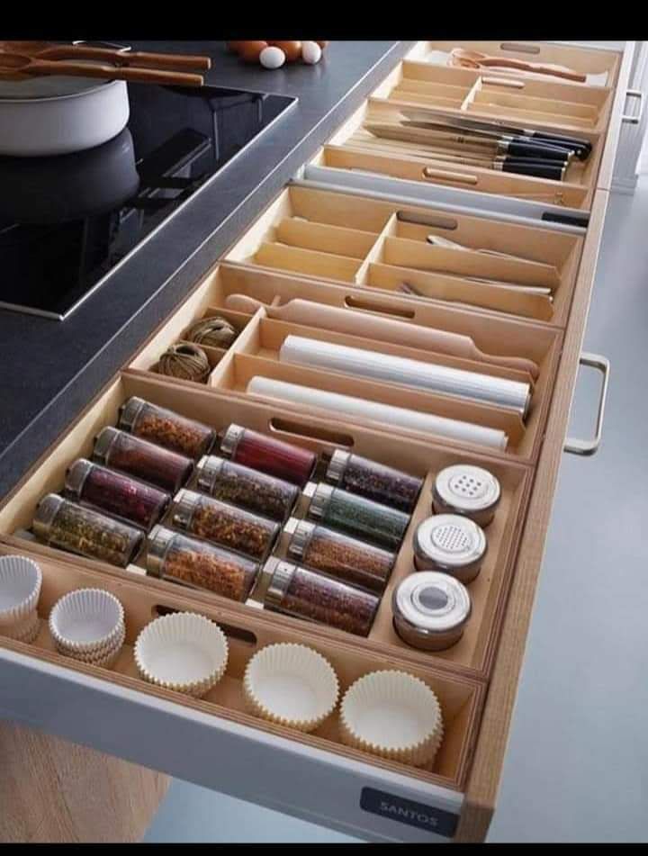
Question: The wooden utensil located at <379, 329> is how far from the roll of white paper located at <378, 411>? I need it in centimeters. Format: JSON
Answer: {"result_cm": 14}

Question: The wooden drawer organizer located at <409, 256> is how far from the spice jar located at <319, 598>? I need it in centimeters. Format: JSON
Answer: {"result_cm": 61}

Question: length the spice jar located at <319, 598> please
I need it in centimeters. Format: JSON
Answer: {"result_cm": 11}

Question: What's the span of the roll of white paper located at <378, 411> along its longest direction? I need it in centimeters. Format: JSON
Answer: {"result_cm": 28}

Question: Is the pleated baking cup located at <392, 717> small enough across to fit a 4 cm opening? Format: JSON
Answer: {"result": false}

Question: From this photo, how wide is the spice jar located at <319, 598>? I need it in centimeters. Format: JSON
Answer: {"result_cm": 4}

